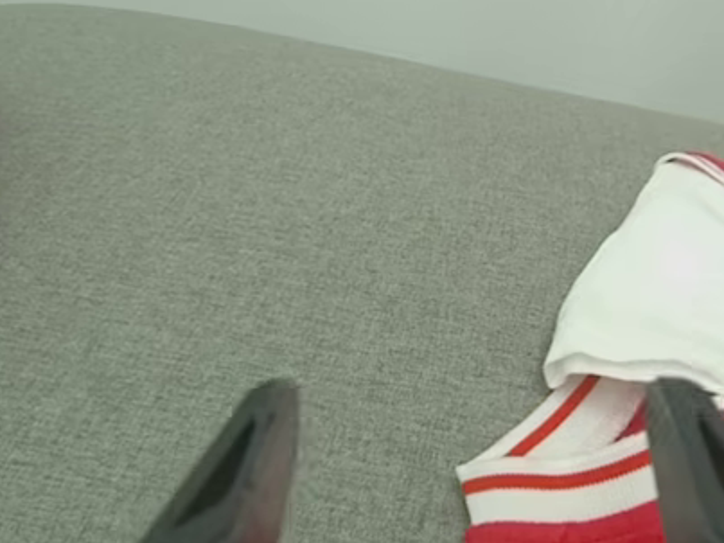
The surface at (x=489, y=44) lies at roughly 24.5in from the camera.
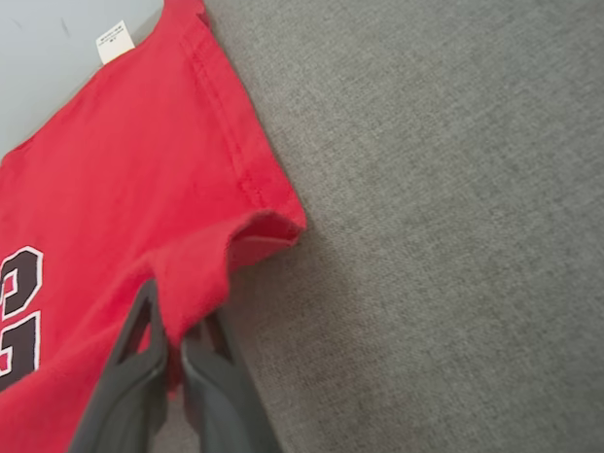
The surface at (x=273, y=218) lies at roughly 6.2in from the camera.
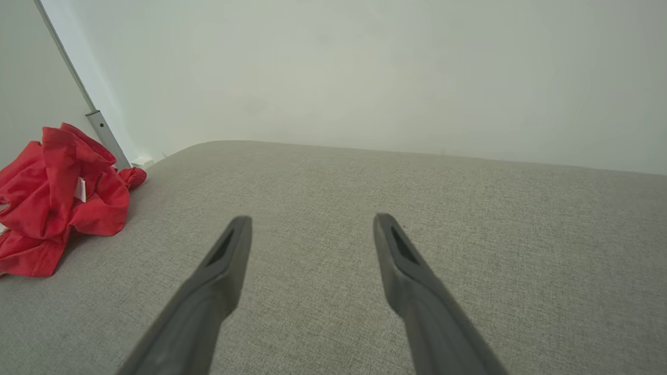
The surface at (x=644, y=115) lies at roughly 15.9in from the camera.
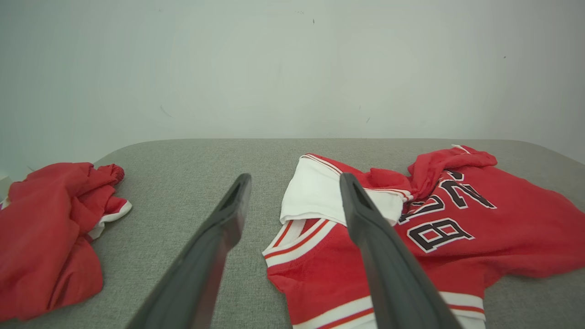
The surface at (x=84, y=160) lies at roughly 25.0in from the camera.
